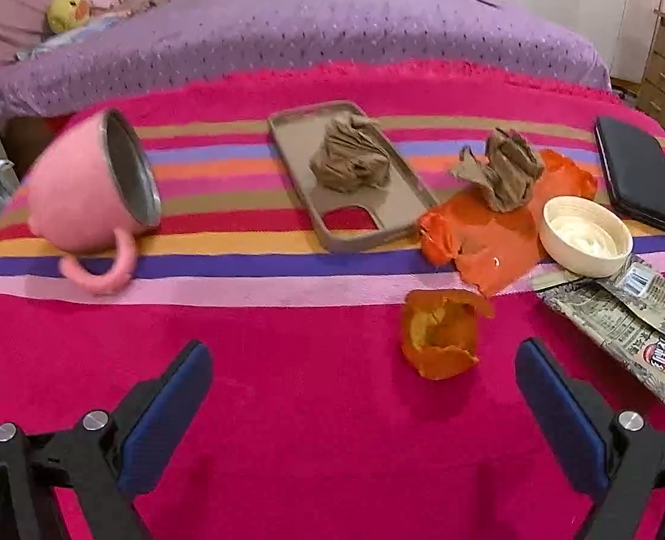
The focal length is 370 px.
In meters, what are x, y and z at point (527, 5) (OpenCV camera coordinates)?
(1.176, -1.617, 1.620)

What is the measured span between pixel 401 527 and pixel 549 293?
125 millimetres

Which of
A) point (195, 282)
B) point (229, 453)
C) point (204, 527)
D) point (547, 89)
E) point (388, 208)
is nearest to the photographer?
point (204, 527)

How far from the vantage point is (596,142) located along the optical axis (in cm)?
27.0

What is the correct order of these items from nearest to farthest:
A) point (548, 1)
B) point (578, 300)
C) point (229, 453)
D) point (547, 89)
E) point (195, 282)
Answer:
1. point (229, 453)
2. point (578, 300)
3. point (195, 282)
4. point (547, 89)
5. point (548, 1)

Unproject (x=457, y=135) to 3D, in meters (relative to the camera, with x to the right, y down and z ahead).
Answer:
(0.097, -0.105, 0.266)

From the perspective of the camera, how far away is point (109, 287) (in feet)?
0.567

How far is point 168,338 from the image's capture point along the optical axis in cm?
16.3

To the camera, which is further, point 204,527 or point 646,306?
point 646,306

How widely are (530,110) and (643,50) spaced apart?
2853mm

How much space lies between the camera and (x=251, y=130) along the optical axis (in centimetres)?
27.4

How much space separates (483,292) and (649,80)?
7.928ft

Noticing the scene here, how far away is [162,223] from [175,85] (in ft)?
2.677

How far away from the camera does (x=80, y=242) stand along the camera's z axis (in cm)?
17.7

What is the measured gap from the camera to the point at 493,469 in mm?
118

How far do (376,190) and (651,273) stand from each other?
0.592 feet

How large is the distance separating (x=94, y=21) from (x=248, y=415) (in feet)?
6.178

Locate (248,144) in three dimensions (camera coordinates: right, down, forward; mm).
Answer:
(-64, -93, 263)

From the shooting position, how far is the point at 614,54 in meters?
1.730

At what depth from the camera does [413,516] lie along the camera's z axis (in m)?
0.109

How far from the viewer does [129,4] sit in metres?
1.373

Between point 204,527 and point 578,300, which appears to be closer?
point 204,527
